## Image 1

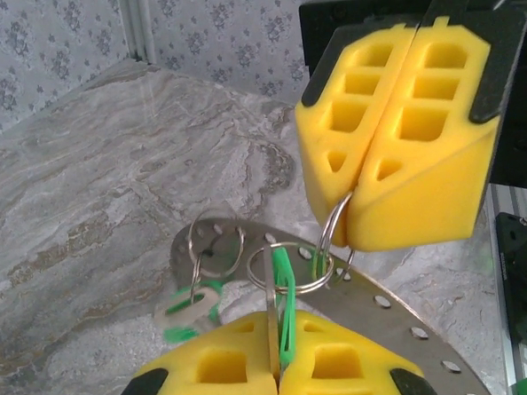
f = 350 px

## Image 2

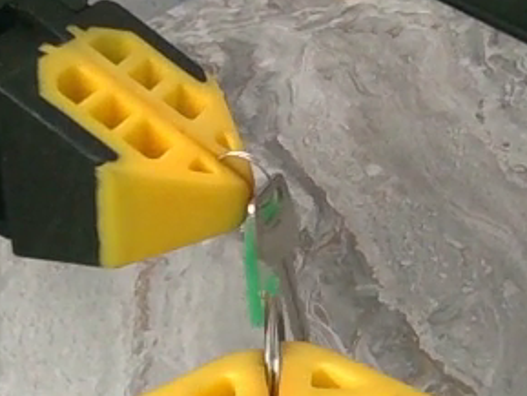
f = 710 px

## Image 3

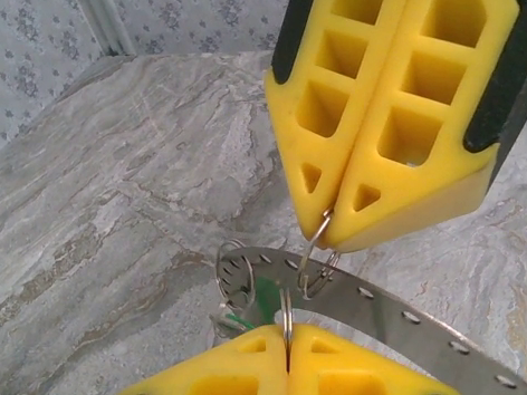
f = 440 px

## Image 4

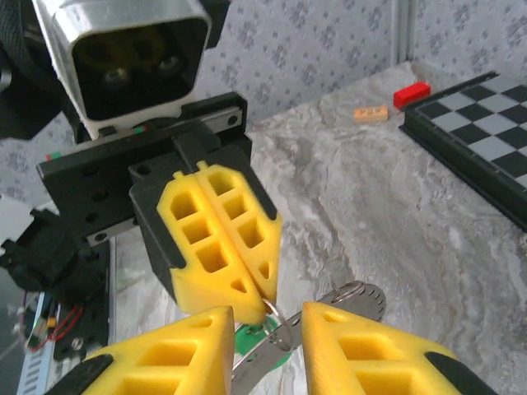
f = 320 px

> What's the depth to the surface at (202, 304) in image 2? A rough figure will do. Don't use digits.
Four hundred twenty-seven millimetres.
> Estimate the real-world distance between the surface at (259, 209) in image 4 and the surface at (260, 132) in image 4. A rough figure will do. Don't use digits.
Five hundred fifty-seven millimetres.
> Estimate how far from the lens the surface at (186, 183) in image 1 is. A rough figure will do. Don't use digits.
Four hundred eighty-eight millimetres.
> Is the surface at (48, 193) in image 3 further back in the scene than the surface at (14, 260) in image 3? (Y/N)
Y.
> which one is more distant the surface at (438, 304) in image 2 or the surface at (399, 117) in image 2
The surface at (399, 117) in image 2.
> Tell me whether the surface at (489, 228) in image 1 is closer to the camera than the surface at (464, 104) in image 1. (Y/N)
N.
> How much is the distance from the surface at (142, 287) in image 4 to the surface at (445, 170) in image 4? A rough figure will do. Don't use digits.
Four hundred eighty millimetres.
